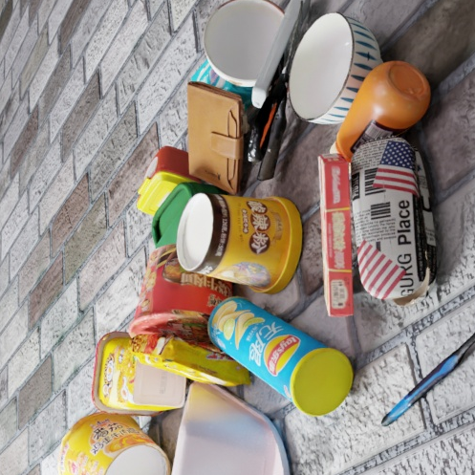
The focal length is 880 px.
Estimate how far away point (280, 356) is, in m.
0.931
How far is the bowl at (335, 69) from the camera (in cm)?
93.3
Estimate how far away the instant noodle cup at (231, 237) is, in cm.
103.8
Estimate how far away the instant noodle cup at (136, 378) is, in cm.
120.7
